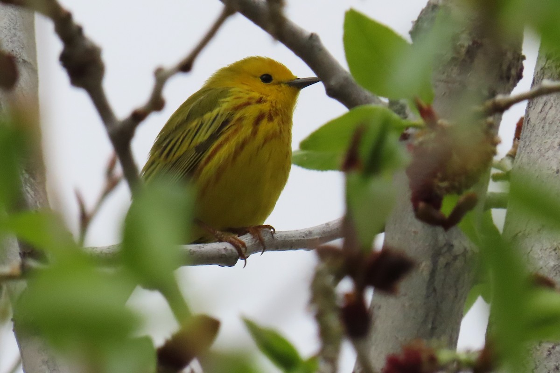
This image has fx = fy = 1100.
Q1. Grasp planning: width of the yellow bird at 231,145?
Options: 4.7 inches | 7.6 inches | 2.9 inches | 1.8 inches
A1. 1.8 inches

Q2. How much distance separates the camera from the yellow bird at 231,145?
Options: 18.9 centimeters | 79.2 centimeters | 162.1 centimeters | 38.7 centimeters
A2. 38.7 centimeters

